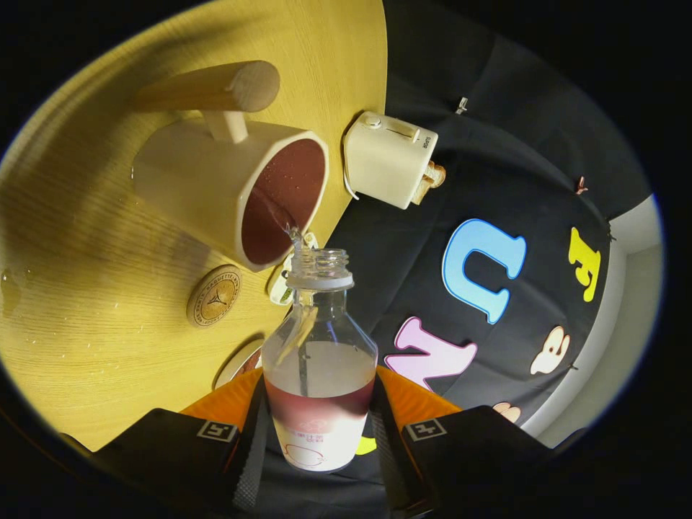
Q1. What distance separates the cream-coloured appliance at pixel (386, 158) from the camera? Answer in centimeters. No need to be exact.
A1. 37 centimeters

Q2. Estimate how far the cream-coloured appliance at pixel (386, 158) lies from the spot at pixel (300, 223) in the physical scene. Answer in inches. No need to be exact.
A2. 11 inches

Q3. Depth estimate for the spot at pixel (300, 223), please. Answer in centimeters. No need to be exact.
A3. 17 centimeters

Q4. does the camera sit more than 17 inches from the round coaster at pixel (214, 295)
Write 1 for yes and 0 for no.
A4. 0

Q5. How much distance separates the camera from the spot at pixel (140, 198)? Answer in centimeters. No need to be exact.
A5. 12 centimeters

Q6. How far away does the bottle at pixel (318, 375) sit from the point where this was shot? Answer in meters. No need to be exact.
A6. 0.09 meters

